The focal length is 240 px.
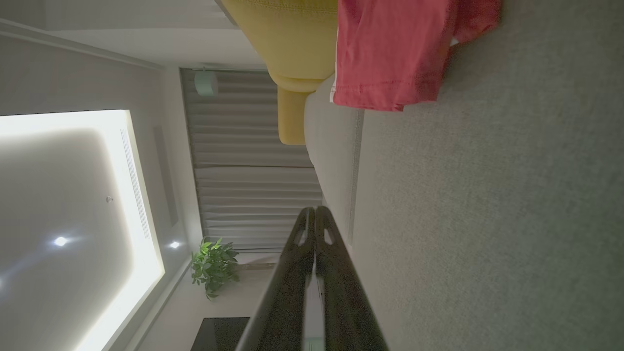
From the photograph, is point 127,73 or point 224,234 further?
point 224,234

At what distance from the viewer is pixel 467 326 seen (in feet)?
0.49

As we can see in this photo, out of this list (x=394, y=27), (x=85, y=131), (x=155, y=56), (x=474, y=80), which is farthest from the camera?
(x=155, y=56)

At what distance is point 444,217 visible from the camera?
0.18m

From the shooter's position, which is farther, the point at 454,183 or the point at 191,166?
the point at 191,166

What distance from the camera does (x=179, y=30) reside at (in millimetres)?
1751

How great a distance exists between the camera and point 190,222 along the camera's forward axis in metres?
3.99

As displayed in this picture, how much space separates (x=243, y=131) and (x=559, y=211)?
13.125ft

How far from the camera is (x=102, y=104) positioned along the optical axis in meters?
2.46

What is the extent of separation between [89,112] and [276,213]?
2744mm

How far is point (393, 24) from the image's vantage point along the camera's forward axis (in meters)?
0.18

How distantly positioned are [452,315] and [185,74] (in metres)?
4.24

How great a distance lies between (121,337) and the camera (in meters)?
2.39

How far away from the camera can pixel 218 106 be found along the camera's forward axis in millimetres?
3750

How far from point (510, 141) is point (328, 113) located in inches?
32.27

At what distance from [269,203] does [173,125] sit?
1873 mm

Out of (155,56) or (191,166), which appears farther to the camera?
(191,166)

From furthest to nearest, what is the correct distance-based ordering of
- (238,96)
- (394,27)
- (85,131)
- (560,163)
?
(238,96) > (85,131) > (394,27) > (560,163)

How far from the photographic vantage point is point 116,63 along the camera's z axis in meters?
2.65

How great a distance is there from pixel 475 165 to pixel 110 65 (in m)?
3.47

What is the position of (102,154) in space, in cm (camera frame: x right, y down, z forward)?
(-205.3, -20.4, 233.9)

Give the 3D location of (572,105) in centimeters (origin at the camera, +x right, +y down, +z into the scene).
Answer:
(11.4, -3.1, 10.2)

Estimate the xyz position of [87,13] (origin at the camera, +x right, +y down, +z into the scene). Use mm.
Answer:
(-1523, -1099, 1629)
